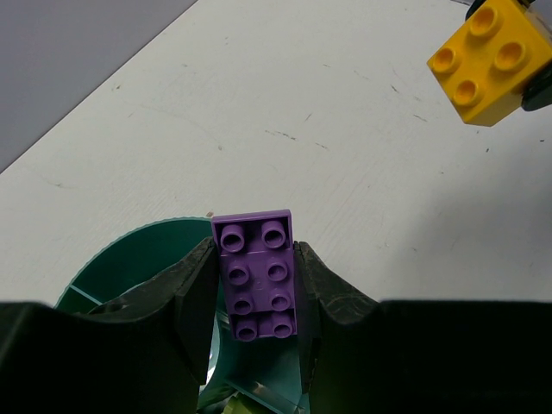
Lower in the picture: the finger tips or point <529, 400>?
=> Point <529, 400>.
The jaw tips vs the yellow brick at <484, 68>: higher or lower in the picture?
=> Lower.
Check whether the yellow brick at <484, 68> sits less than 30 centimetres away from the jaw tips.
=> Yep.
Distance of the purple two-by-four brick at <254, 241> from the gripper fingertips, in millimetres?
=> ~12 millimetres.
